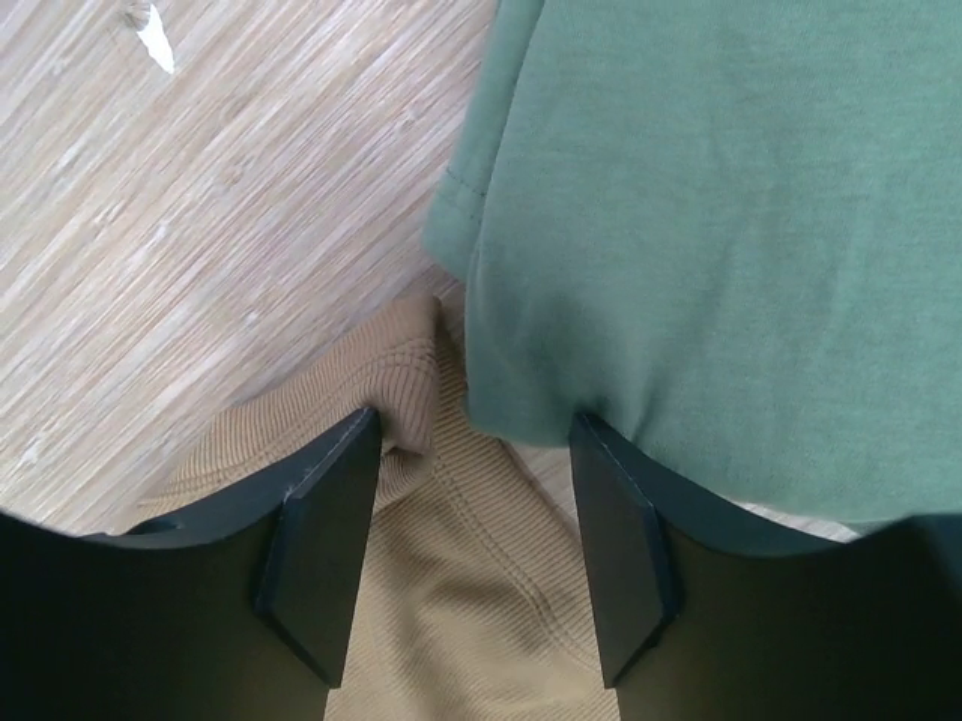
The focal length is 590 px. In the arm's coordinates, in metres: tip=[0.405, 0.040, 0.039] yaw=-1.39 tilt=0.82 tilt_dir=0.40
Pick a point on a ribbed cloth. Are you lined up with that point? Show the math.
Ribbed cloth: pixel (472, 630)
Spot straight below the gripper: (477, 426)
Offset right in the image ~ -0.005 m
Offset up in the image ~ -0.066 m
Image right, in the arm's axes = (cos(yaw), sin(yaw)) = (cos(-1.39), sin(-1.39)) = (0.180, -0.984)
Image up, in the arm's axes = (-sin(yaw), cos(yaw)) = (0.984, 0.180)
Move = offset right * image right + offset up * image up = -0.005 * (0.180, -0.984) + (-0.066) * (0.984, 0.180) = (-0.066, -0.007) m
New position = tip + move = (0.405, 0.040) + (-0.066, -0.007) = (0.339, 0.033) m
Distance to move = sqrt((-0.066)**2 + (-0.007)**2) = 0.066 m
Lined up (within 0.02 m)? 0.066 >= 0.02, so no
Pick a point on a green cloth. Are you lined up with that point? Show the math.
Green cloth: pixel (696, 214)
Spot straight below the gripper: (477, 426)
Offset right in the image ~ 0.052 m
Offset up in the image ~ 0.053 m
Image right, in the arm's axes = (cos(yaw), sin(yaw)) = (cos(-1.39), sin(-1.39)) = (0.180, -0.984)
Image up, in the arm's axes = (-sin(yaw), cos(yaw)) = (0.984, 0.180)
Move = offset right * image right + offset up * image up = 0.052 * (0.180, -0.984) + 0.053 * (0.984, 0.180) = (0.062, -0.042) m
New position = tip + move = (0.405, 0.040) + (0.062, -0.042) = (0.467, -0.002) m
Distance to move = sqrt(0.062**2 + (-0.042)**2) = 0.075 m
Lined up (within 0.02 m)? 0.075 >= 0.02, so no
